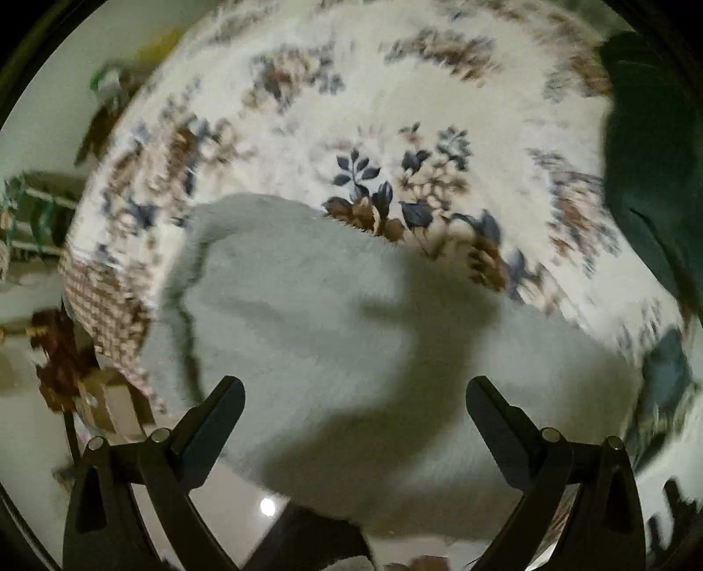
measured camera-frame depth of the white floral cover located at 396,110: 32.8 centimeters
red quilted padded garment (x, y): not in view
